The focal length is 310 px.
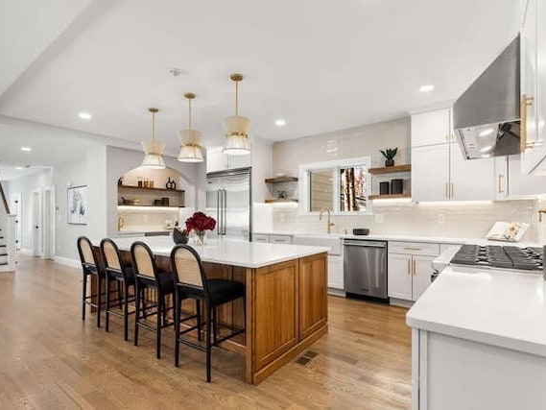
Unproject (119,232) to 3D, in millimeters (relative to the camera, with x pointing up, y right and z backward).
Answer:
(-565, -3111, -6384)

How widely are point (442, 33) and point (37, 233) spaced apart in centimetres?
1133

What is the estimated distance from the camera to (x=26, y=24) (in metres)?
2.27

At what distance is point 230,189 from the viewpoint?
5935mm

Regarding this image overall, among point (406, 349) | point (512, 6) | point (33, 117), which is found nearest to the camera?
point (512, 6)

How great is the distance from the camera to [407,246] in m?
4.05

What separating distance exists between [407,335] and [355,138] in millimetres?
3140

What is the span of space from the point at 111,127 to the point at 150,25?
3322 mm

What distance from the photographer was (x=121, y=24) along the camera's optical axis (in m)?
2.41

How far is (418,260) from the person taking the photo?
396 cm

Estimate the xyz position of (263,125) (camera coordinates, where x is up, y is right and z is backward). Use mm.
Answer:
(1286, -154, -5086)

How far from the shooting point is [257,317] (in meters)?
2.35

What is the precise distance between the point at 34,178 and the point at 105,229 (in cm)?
639

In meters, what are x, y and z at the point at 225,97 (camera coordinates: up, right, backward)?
(1.33, -0.58, -3.90)

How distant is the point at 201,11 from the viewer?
7.40ft

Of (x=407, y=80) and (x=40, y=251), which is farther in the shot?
(x=40, y=251)

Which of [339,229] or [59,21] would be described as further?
[339,229]

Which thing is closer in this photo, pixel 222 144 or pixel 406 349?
pixel 406 349

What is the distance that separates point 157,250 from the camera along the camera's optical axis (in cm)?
299

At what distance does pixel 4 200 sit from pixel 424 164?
947cm

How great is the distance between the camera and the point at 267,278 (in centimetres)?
245

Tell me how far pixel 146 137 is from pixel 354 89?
161 inches

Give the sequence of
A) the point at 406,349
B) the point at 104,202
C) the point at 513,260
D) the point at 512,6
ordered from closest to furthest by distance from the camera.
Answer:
1. the point at 513,260
2. the point at 512,6
3. the point at 406,349
4. the point at 104,202
